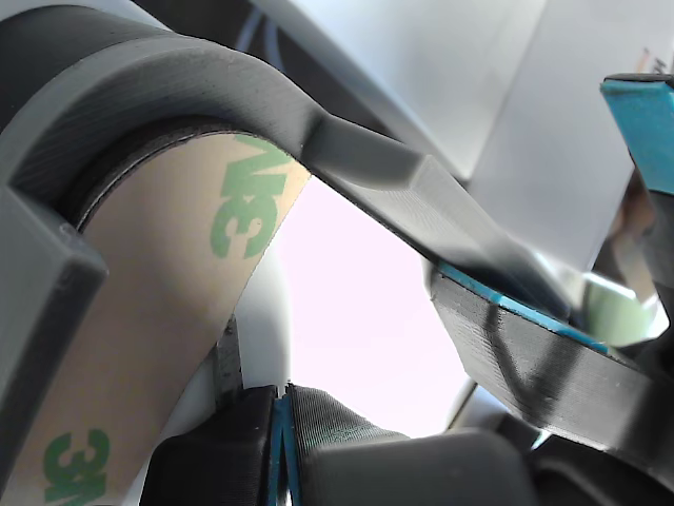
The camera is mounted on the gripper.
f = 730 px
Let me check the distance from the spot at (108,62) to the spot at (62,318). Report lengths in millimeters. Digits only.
37
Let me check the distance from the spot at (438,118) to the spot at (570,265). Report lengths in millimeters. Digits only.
86
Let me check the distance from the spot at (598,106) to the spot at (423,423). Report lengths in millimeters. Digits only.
194
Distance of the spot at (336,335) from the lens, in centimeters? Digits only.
13.5
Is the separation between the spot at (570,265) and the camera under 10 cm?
no
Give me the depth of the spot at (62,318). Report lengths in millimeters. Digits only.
70
